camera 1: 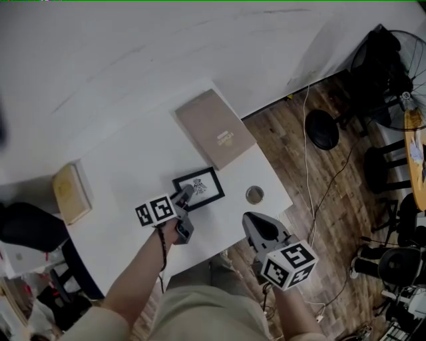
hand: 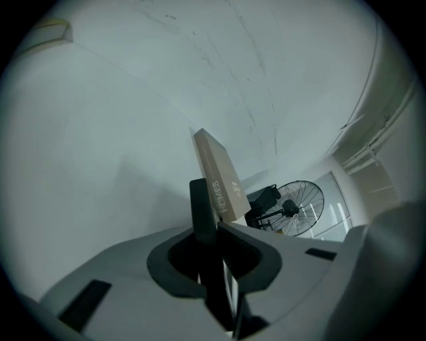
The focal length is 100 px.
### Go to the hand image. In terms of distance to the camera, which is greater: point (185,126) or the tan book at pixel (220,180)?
Point (185,126)

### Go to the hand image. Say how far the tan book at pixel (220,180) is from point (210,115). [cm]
26.1 cm

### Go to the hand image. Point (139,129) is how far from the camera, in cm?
14.8 cm

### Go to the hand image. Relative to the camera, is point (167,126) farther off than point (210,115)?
No

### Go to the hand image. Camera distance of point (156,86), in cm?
21.2 cm

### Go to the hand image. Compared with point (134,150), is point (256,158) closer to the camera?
No

